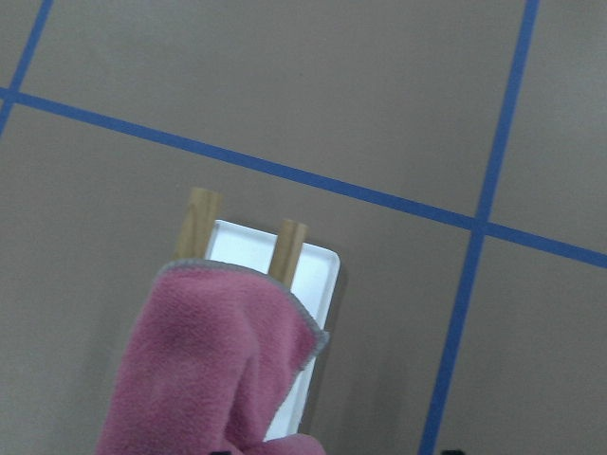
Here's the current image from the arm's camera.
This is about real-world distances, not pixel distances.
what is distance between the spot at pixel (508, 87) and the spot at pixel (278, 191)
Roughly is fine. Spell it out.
one hundred ninety-eight millimetres
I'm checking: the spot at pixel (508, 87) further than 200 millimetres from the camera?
yes
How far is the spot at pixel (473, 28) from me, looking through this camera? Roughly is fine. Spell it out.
three hundred fifty-five millimetres
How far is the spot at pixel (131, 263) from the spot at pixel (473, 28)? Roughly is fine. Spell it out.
three hundred thirty-two millimetres
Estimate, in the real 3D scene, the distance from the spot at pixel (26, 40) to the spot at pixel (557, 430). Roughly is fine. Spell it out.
five hundred twenty-seven millimetres
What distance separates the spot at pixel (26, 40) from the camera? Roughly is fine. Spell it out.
three hundred eighty-six millimetres
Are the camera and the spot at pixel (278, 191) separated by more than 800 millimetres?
no
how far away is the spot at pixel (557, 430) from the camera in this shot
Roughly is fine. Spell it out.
three hundred five millimetres
